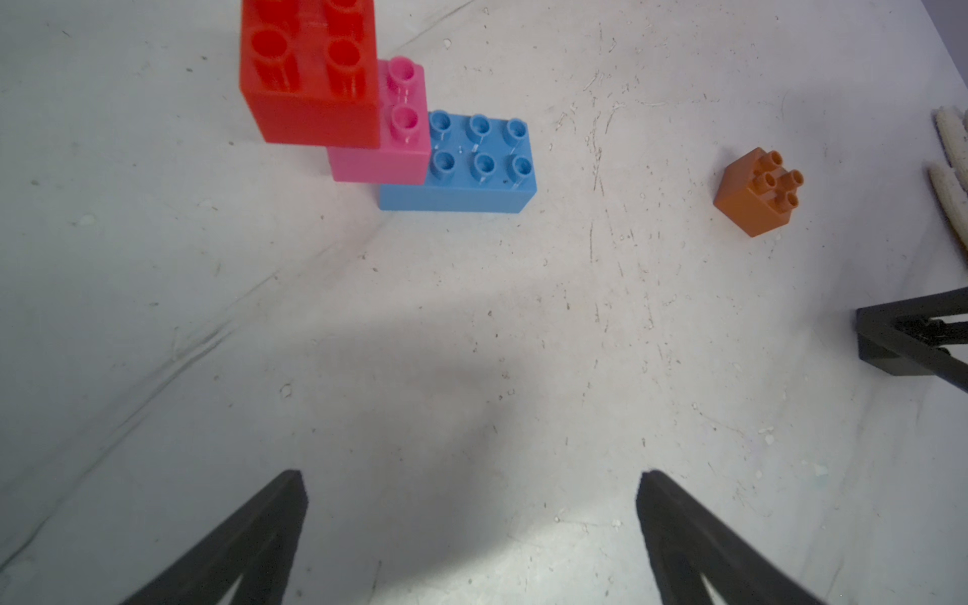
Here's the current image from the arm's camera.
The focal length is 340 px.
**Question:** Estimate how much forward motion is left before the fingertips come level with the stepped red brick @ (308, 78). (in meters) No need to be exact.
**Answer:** ~0.03 m

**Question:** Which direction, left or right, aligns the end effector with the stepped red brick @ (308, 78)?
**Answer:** left

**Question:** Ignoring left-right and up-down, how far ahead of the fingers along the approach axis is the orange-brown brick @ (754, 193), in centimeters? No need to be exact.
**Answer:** ~12 cm

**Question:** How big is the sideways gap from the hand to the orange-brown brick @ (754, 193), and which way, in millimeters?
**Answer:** right by 150 mm

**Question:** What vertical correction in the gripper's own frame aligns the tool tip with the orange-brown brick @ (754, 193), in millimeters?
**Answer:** up by 53 mm

